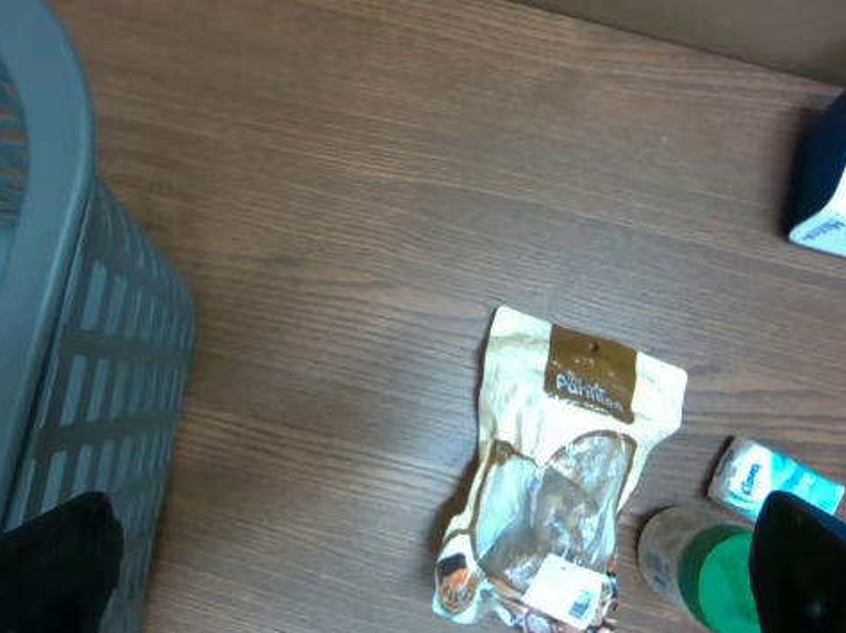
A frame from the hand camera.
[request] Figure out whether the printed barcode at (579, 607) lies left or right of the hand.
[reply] right
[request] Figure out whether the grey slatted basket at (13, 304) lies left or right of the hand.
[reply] left
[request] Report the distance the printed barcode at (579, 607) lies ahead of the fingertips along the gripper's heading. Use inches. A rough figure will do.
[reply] 8 inches
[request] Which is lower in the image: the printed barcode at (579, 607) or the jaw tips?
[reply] the printed barcode at (579, 607)
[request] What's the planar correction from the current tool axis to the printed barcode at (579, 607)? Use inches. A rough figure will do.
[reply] right: 5 inches, then down: 11 inches
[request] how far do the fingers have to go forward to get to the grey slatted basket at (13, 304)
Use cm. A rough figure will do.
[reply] 7 centimetres
